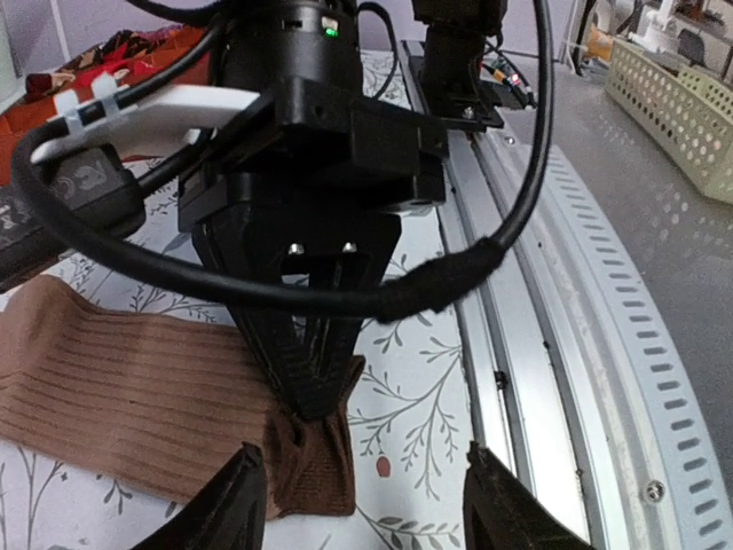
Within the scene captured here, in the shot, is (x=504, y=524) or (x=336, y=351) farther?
(x=336, y=351)

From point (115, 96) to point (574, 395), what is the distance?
202 millimetres

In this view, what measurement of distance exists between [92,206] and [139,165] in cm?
23.5

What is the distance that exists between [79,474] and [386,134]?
7.01 inches

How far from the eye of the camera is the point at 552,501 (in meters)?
0.123

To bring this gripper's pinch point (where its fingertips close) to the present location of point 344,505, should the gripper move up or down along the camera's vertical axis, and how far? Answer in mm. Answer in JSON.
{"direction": "down", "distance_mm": 32}

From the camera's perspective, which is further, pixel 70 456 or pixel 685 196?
pixel 685 196

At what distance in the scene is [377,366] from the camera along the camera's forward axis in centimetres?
16.6

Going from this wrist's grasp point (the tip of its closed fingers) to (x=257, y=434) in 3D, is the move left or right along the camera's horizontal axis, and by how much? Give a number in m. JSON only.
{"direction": "left", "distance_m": 0.040}

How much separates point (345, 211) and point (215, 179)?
0.044 m

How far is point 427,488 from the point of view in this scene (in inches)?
5.11

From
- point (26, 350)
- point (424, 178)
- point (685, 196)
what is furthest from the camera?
point (685, 196)

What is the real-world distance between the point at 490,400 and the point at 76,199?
165 millimetres

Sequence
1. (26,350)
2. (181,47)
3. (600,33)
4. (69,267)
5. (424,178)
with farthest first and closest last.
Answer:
(600,33) → (181,47) → (69,267) → (26,350) → (424,178)

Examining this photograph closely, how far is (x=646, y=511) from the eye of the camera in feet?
0.368

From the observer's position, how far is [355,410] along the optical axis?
0.152 meters

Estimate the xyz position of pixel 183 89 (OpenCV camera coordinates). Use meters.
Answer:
(-0.049, -0.049, 0.091)

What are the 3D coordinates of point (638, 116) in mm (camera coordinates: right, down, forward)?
(345, -192, 379)

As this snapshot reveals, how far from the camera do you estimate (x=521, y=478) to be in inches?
5.14

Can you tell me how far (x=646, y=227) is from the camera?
0.240 m

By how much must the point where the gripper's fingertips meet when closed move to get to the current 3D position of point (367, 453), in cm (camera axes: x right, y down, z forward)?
(0.1, 1.9, 4.6)

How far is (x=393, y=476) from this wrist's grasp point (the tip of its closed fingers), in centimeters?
4.9

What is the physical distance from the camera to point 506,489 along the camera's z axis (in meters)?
0.068

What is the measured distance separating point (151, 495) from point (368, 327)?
12.1 cm

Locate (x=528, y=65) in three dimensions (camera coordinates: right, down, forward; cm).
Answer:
(24.3, -29.9, 48.5)

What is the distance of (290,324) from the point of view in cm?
12.4
